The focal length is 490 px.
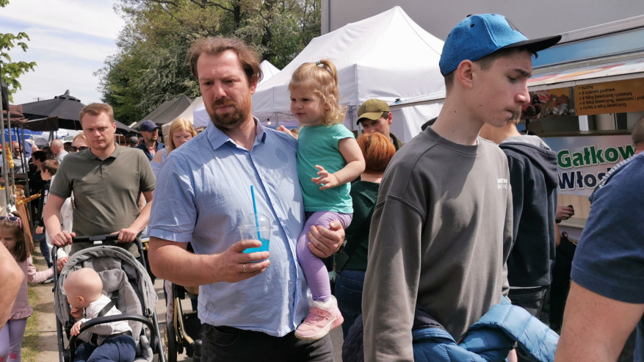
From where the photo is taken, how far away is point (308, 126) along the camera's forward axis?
2.91 m

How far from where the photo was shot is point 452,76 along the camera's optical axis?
1.88 m

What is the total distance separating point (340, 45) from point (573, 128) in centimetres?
452

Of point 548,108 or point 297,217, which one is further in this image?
point 548,108

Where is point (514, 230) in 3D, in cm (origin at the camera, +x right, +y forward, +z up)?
(97, 254, -25)

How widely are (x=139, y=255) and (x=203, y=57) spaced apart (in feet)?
8.94

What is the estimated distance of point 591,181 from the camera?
503cm

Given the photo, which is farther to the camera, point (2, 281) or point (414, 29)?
point (414, 29)

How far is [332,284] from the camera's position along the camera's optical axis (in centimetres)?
478

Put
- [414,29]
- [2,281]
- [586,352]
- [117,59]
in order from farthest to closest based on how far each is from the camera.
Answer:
[117,59] > [414,29] > [2,281] > [586,352]

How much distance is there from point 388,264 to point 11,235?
4057 mm

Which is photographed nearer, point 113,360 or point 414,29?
point 113,360

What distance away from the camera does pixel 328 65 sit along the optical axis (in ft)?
10.0

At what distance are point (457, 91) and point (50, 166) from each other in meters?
8.78

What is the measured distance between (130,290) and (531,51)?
3198mm

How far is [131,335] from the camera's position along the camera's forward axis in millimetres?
3509

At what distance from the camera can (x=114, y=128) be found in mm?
4507

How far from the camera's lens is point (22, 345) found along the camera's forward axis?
5352 millimetres

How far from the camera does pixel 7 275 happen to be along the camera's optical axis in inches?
82.2

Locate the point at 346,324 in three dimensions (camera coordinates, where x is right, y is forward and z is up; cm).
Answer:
(17, 331, -96)

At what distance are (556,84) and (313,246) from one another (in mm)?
2885

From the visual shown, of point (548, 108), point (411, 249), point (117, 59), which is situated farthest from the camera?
point (117, 59)

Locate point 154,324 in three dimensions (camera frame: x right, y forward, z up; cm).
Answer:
(-122, 354, -105)
